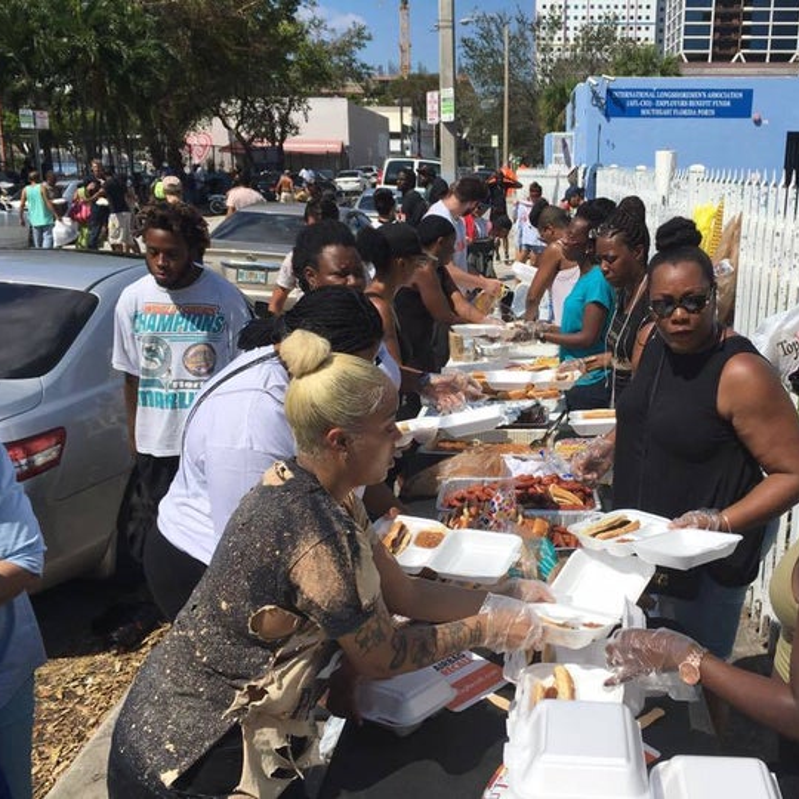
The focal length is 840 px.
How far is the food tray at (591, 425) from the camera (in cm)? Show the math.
Opposite edges: (567, 423), (615, 419)
Actual size ≈ 25.2 cm
Apparent size = sqrt((615 - 567)^2 + (423 - 419)^2) = 48 px
Depth = focal length * actual size / apparent size = 840 * 25.2 / 48 = 441.0 cm
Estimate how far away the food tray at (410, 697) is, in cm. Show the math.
Opposite edges: (358, 714), (454, 690)
Actual size ≈ 24.5 cm
Apparent size = sqrt((454 - 358)^2 + (714 - 690)^2) = 99 px
Depth = focal length * actual size / apparent size = 840 * 24.5 / 99 = 207.9 cm
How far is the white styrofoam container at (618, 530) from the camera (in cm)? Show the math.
Opposite edges: (568, 529), (668, 529)
Actual size ≈ 32.2 cm
Apparent size = 668 - 568 = 100 px
Depth = focal length * actual size / apparent size = 840 * 32.2 / 100 = 270.5 cm
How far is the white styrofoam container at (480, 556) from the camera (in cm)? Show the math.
Opposite edges: (434, 551), (519, 560)
Actual size ≈ 28.7 cm
Apparent size = sqrt((519 - 434)^2 + (560 - 551)^2) = 85 px
Depth = focal length * actual size / apparent size = 840 * 28.7 / 85 = 283.6 cm
